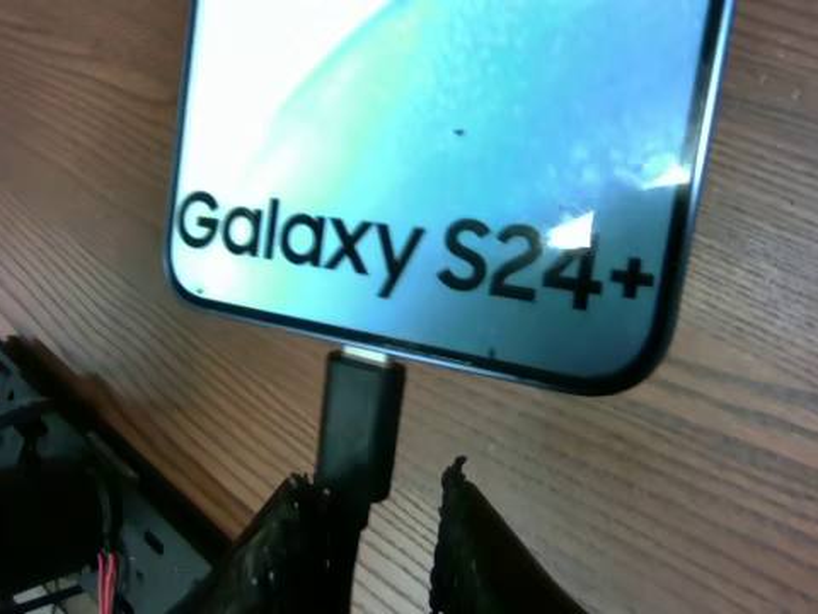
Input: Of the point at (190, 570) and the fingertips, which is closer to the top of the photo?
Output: the fingertips
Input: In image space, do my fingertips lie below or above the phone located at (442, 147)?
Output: below
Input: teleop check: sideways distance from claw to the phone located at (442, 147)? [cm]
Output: 0.7 centimeters to the right
